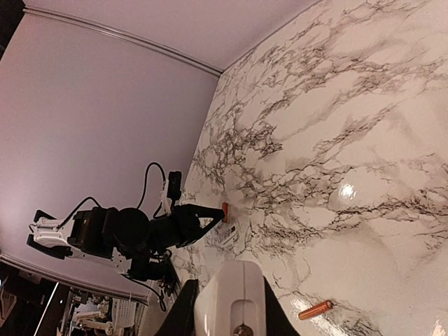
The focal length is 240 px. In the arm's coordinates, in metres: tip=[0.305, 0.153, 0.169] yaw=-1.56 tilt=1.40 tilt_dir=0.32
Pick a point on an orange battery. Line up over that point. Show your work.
Orange battery: pixel (325, 306)
Going straight down, the gripper lands at: (390, 288)
Offset right in the image ≈ -0.071 m
Offset up in the image ≈ 0.006 m, after correcting for the viewing angle (in raw pixels, the point is below the landing spot)
Image right, in the arm's axes = (cos(yaw), sin(yaw)) = (cos(-1.56), sin(-1.56)) = (0.011, -1.000)
Image up, in the arm's axes = (-sin(yaw), cos(yaw)) = (1.000, 0.011)
Move = offset right × image right + offset up × image up = -0.071 × (0.011, -1.000) + 0.006 × (1.000, 0.011) = (0.005, 0.071) m
New position = tip + move = (0.305, 0.153) + (0.005, 0.071) = (0.310, 0.224) m
Distance to move = √(0.005² + 0.071²) = 0.071 m
Lined up before moving (within 0.02 m)? 0.071 ≥ 0.02, so no
